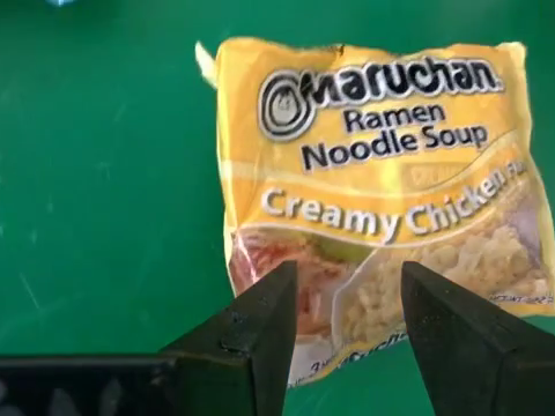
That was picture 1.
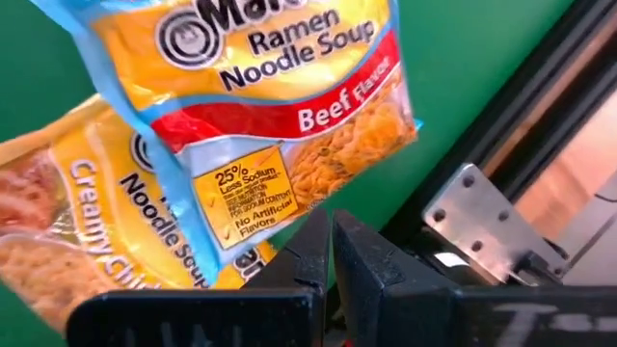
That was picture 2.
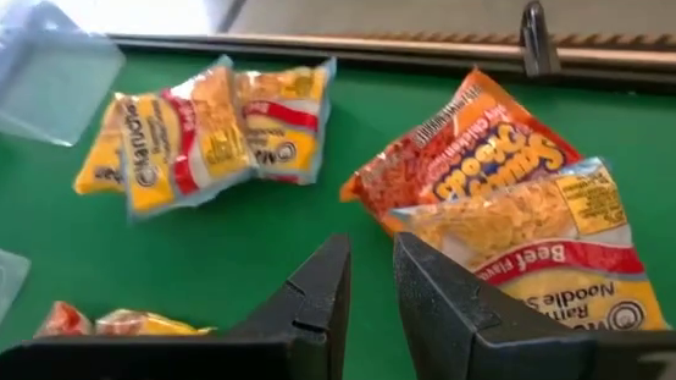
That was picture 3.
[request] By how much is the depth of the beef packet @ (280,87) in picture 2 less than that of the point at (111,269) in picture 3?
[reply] 0.265 m.
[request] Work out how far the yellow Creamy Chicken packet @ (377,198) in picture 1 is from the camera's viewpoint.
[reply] 0.117 m.
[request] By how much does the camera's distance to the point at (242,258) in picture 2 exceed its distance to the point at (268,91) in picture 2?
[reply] 0.041 m.
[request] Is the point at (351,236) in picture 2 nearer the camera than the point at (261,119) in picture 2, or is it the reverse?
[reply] The point at (351,236) in picture 2.
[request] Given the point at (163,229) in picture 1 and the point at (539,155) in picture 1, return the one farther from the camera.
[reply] The point at (539,155) in picture 1.
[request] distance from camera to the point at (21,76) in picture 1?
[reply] 0.143 m.
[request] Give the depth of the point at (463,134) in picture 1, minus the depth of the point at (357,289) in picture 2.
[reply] 0.051 m.
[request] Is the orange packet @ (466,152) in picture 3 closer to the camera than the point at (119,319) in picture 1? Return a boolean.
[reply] False
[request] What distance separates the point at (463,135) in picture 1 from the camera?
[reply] 0.126 m.
